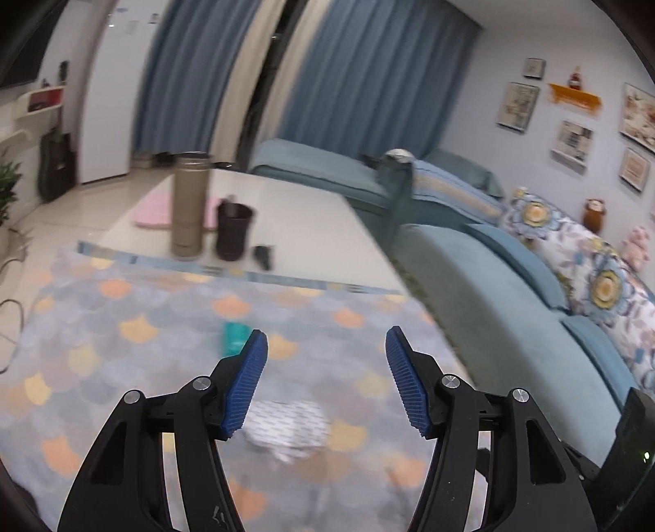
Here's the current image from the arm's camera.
(1) Whats the length of the dark cup
Report lengths in centimeters.
Solution: 10.7
(2) Tell me the distance from the camera to the dark cup. Report lengths in centimeters.
Solution: 40.8
